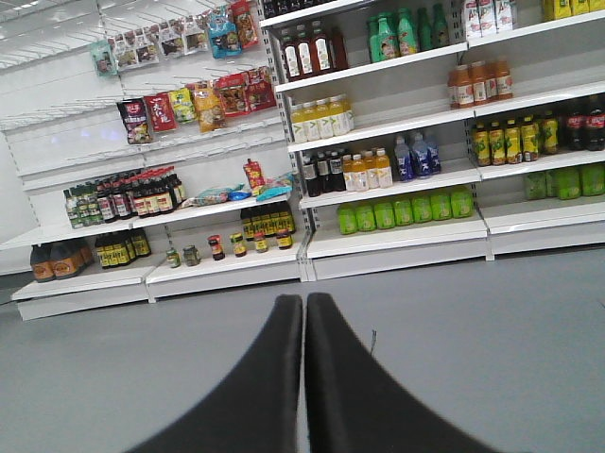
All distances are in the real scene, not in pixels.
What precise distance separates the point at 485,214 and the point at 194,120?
161.5 centimetres

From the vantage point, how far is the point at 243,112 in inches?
99.96

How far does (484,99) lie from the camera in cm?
214.9

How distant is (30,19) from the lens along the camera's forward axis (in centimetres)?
259.5

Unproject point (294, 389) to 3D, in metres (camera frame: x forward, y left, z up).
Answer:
(0.076, 0.001, -0.029)

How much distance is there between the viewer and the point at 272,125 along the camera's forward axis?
255.9 cm

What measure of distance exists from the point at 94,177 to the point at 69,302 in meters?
0.750

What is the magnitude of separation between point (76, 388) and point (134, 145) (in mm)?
1366

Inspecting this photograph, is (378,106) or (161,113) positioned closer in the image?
(378,106)

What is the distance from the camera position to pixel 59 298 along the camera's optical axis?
270.5 cm

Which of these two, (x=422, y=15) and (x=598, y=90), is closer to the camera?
(x=598, y=90)

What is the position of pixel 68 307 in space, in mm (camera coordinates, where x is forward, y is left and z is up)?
(2713, 1332, -543)

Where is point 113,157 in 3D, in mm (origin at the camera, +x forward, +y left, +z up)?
(2785, 1105, 332)

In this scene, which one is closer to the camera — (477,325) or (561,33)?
(477,325)

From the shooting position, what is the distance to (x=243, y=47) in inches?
96.27

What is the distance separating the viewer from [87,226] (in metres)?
2.692

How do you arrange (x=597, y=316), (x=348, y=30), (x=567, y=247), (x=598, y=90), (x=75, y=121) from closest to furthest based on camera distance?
(x=597, y=316) < (x=598, y=90) < (x=567, y=247) < (x=348, y=30) < (x=75, y=121)

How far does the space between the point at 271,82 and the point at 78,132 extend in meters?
1.217

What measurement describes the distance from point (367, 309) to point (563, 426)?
897mm

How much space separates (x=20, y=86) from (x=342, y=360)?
10.558ft

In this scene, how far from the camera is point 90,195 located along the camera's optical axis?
2.637 m

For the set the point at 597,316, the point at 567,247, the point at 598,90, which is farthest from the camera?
the point at 567,247

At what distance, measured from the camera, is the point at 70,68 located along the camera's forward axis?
8.716ft
